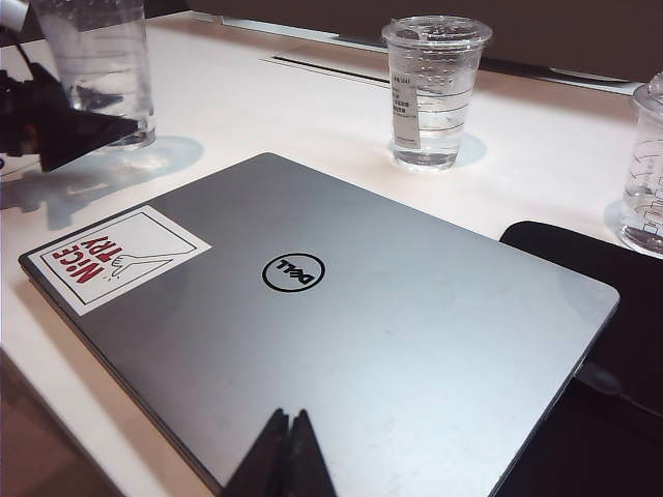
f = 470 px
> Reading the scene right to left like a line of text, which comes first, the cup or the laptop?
The laptop.
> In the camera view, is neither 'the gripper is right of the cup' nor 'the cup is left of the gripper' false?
Yes.
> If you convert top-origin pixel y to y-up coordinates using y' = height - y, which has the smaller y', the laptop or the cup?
The laptop.
